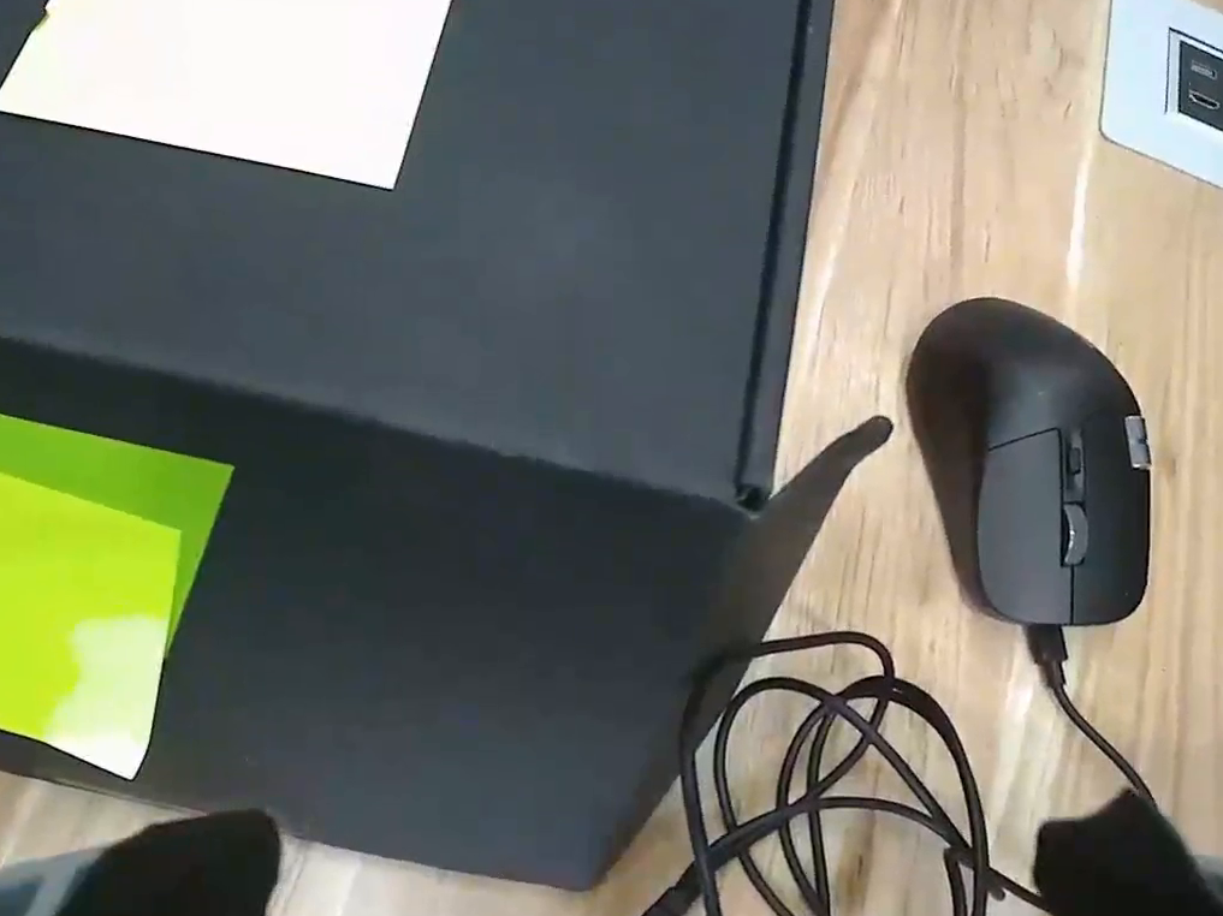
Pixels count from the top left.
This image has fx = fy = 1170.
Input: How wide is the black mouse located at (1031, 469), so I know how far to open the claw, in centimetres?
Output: That'd be about 7.0 cm.
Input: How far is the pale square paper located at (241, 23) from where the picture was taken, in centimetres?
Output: Looks like 22.4 cm.
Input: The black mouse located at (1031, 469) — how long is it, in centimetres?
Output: Somewhere around 11.6 cm.
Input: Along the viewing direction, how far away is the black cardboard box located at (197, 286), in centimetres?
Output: Depth: 19.8 cm.
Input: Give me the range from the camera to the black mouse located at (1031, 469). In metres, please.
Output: About 0.364 m from the camera.
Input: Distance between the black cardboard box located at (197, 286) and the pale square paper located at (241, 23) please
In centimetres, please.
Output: 6.3 cm
